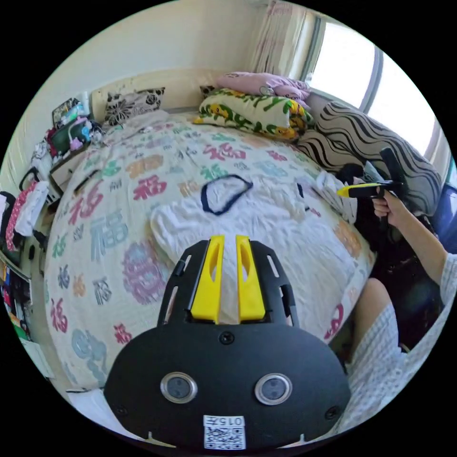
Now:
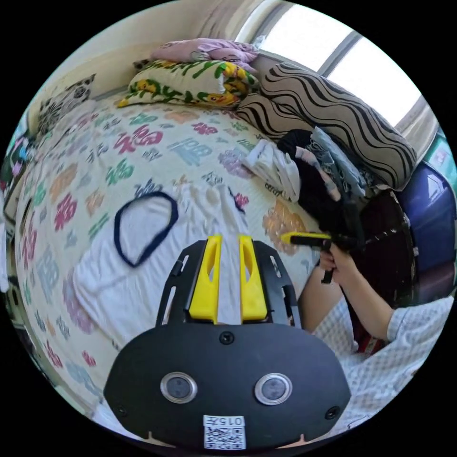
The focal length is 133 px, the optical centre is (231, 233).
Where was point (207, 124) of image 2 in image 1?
[277, 152]
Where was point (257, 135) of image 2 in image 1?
[316, 167]
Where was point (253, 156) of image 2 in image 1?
[320, 183]
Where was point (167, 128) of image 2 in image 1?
[246, 149]
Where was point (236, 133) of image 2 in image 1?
[301, 163]
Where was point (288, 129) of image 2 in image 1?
[342, 163]
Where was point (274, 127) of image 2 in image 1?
[330, 161]
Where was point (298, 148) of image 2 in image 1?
[355, 178]
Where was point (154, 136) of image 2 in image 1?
[238, 153]
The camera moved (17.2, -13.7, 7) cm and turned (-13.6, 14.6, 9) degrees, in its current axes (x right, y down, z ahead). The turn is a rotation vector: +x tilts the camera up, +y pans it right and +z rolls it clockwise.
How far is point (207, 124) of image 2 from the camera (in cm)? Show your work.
Same point in image 1: (277, 152)
Lens distortion: too large to triangulate
Depth by eye ≈ 63.1 cm
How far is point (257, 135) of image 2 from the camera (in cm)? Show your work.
Same point in image 1: (316, 167)
Lens distortion: too large to triangulate
Depth by eye ≈ 74.7 cm
